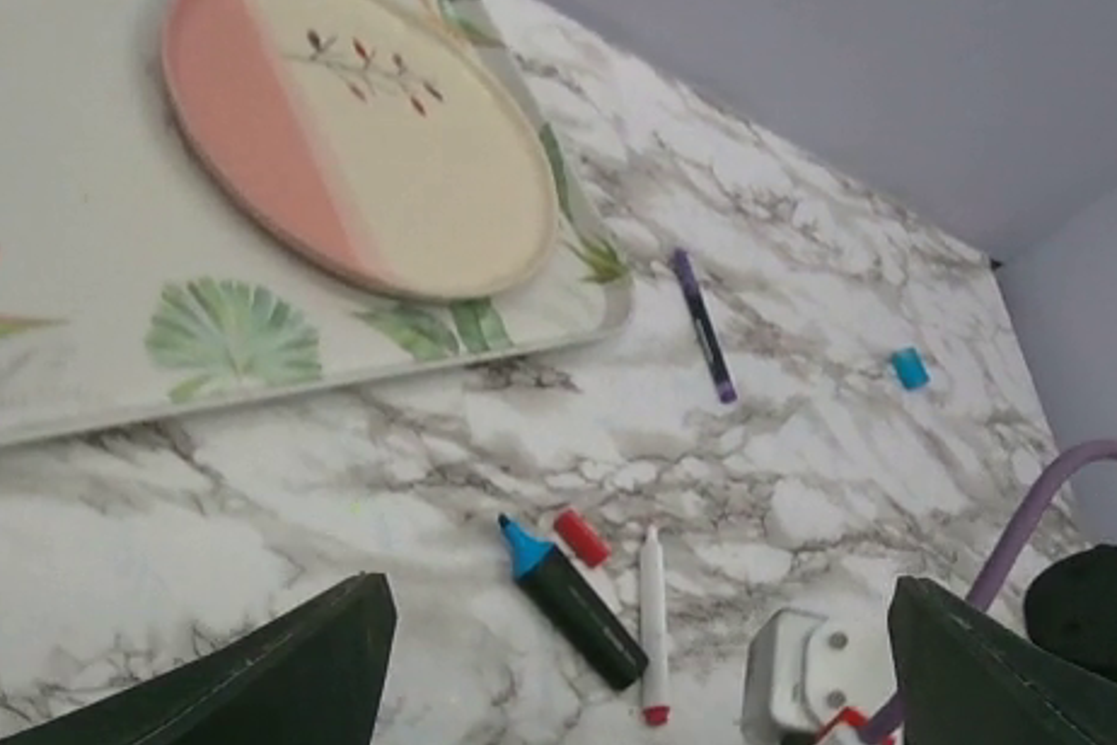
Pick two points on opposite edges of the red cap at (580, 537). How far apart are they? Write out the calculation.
Actual size ≈ 3.0 cm
Edges: (562, 516), (602, 562)
Size in pixels = √((602 - 562)² + (562 - 516)²) = 61 px
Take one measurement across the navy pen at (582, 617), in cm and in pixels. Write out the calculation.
Actual size ≈ 9.8 cm
Edges: (498, 520), (635, 679)
Size in pixels = √((635 - 498)² + (679 - 520)²) = 210 px
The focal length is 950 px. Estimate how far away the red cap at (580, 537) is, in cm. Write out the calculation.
Distance = focal length · actual size / size in pixels = 950 · 3.0 / 61 = 46.7 cm
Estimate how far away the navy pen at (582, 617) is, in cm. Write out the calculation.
Distance = focal length · actual size / size in pixels = 950 · 9.8 / 210 = 44.3 cm
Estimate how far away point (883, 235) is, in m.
0.858
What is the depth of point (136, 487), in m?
0.348
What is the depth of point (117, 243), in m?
0.375
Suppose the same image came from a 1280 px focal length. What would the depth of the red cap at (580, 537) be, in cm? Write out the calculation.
Distance = focal length · actual size / size in pixels = 1280 · 3.0 / 61 = 63.0 cm
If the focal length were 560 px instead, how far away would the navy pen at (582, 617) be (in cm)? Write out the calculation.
Distance = focal length · actual size / size in pixels = 560 · 9.8 / 210 = 26.1 cm
